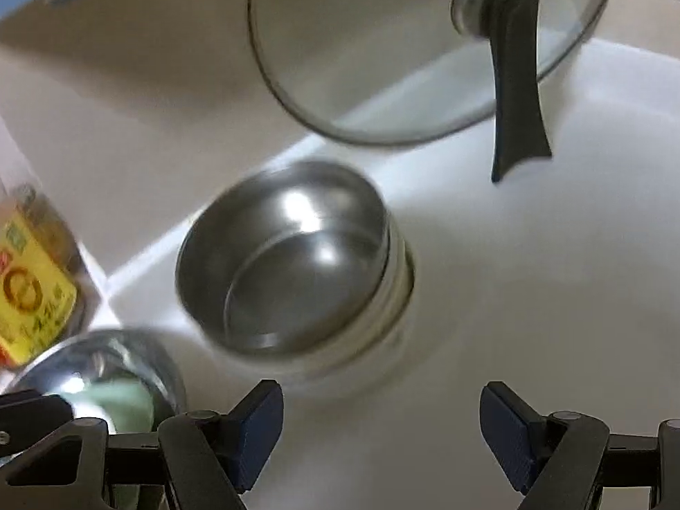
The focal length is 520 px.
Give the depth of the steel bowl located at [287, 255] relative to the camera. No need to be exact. Roughly 297 millimetres.
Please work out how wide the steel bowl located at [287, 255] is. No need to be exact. Roughly 112 millimetres.
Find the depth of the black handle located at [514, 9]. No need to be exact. Roughly 303 millimetres.
